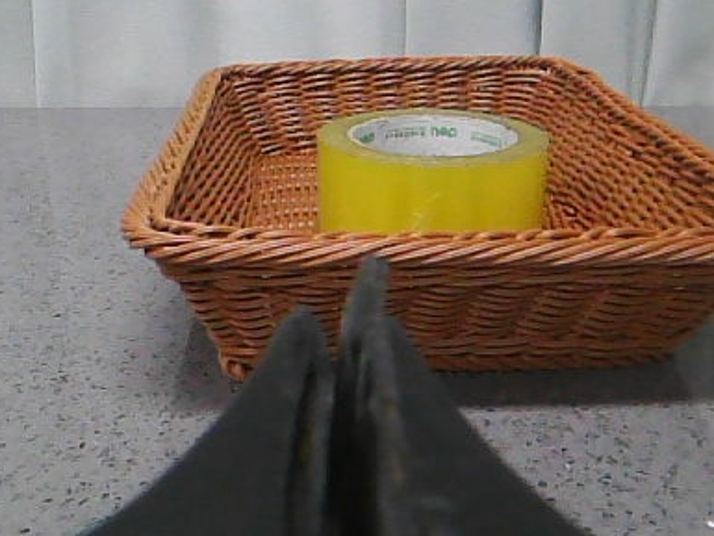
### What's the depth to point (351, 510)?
9.5 centimetres

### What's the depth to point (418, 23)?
75.0 centimetres

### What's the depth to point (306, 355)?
10.6 centimetres

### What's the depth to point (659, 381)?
34.8 centimetres

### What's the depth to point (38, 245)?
47.8 centimetres

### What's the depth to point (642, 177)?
43.2 centimetres

